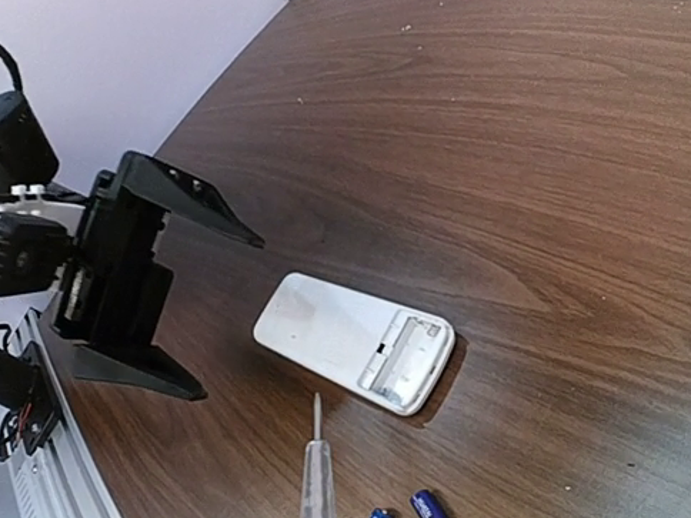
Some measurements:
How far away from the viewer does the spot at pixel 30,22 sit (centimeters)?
54.2 cm

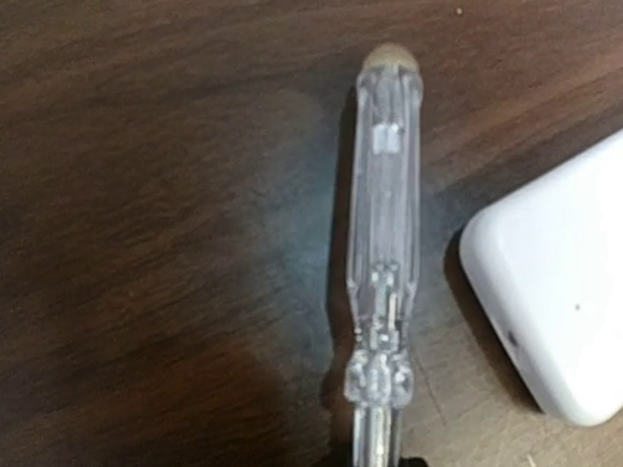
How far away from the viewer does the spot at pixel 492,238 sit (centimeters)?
9.3 cm

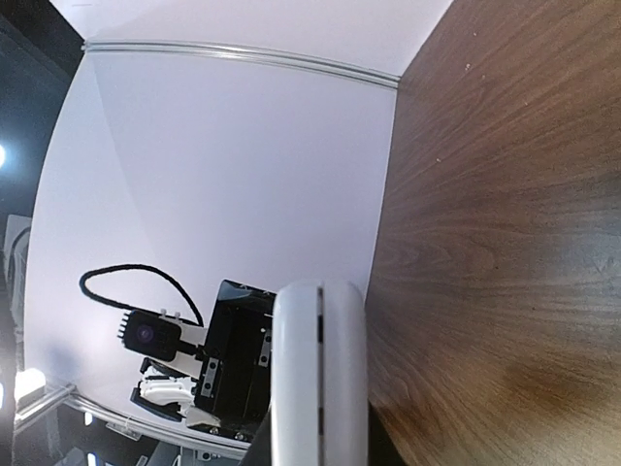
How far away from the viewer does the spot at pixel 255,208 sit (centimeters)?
75.3 cm

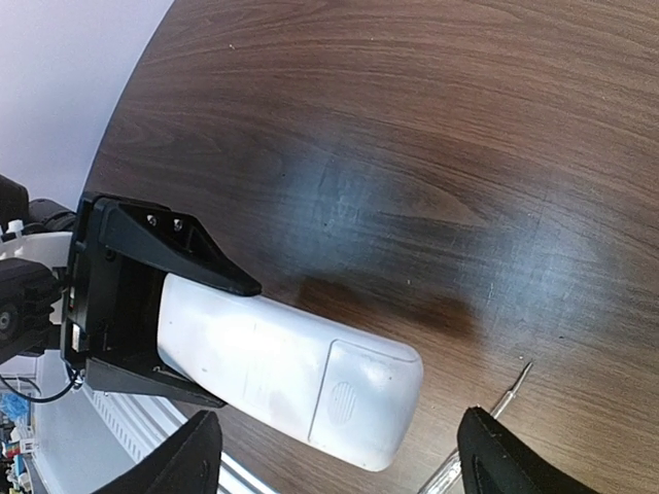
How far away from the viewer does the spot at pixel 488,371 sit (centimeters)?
20.2 cm

